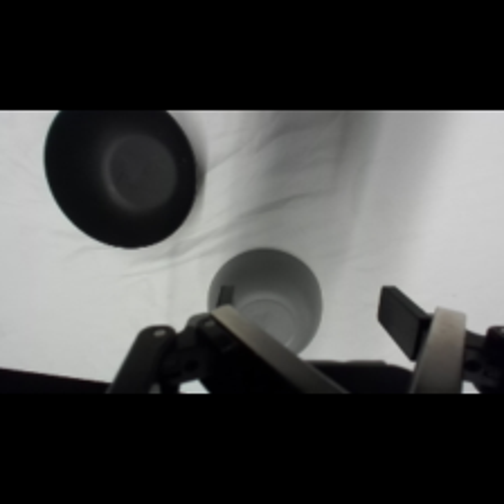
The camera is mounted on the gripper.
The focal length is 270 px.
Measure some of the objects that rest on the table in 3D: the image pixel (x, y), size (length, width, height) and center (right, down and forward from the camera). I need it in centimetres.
black bowl: [127, 178]; [16.9, 16.6, 5.3]; [-16.1, -9.5, 35.0] cm

